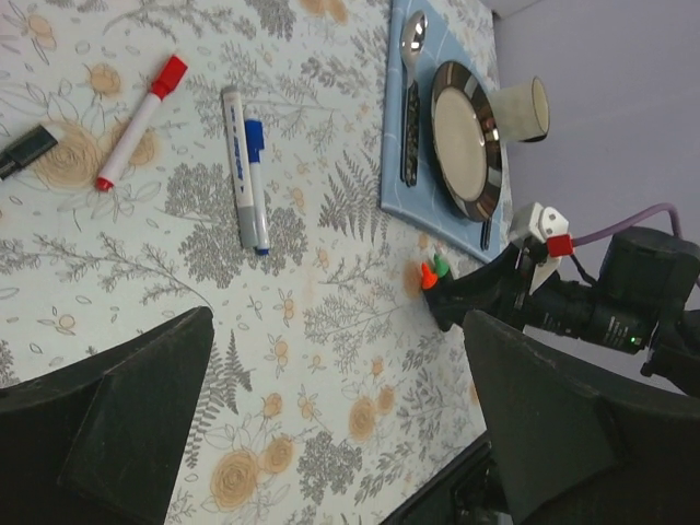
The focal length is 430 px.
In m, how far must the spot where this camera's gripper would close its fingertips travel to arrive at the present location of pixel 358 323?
0.275

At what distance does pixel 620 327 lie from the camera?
400 mm

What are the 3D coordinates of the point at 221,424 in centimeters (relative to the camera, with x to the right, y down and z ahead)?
(-8.4, 11.1, 29.9)

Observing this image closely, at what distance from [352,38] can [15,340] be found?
0.407 m

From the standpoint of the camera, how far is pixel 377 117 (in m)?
0.477

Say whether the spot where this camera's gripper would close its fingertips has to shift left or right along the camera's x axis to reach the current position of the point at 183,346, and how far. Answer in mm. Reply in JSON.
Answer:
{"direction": "left", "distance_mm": 44}

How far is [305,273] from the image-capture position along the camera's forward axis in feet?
1.224

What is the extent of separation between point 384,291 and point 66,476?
400 mm

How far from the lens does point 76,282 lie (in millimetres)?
238

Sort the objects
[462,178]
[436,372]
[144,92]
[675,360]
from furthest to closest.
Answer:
1. [462,178]
2. [436,372]
3. [675,360]
4. [144,92]

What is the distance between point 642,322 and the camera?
394 mm

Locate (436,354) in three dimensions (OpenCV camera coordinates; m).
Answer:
(0.119, 0.110, 0.533)

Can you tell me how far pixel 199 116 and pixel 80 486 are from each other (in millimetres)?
278

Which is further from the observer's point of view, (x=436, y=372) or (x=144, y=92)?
(x=436, y=372)

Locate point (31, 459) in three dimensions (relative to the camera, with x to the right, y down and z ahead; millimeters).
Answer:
(-46, 29, 63)

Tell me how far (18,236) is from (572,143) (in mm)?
815

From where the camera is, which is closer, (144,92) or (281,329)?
(144,92)

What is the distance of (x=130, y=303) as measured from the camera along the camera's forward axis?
0.259m

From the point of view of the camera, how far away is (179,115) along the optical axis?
29.4cm

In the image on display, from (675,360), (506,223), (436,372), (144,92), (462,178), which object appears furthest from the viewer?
(506,223)

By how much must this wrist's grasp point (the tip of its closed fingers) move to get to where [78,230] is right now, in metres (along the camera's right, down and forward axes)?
(-0.147, -0.038, 0.091)

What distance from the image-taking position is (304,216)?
14.86 inches

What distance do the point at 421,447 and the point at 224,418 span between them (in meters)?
0.277

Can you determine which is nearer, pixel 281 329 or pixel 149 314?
pixel 149 314

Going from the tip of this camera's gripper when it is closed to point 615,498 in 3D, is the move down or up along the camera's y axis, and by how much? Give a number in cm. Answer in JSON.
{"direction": "down", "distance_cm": 2.0}

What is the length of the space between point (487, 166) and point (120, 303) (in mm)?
565

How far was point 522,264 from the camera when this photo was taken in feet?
1.387
